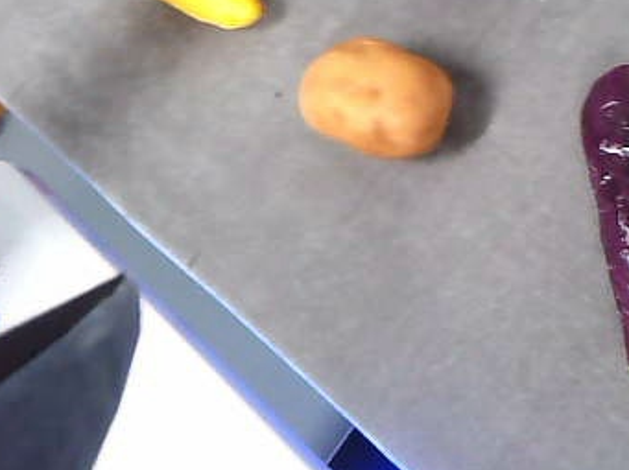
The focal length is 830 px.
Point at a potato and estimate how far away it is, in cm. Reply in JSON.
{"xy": [379, 98], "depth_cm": 43.1}
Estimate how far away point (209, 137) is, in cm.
53.0
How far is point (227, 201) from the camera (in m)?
0.51
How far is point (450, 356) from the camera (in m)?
0.42
